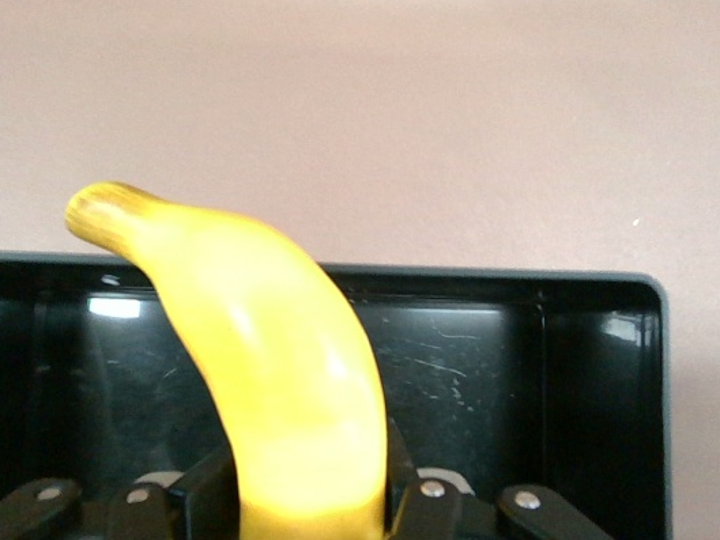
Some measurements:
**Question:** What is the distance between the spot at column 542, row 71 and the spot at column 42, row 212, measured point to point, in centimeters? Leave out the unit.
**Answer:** 32

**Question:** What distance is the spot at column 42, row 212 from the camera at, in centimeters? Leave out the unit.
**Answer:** 30

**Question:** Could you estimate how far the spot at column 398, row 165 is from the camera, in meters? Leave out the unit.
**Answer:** 0.33

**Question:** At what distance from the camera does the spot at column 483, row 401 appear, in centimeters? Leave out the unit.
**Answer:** 32

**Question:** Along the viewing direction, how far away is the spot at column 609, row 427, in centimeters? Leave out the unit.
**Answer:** 27

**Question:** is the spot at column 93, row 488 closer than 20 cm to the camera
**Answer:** No.

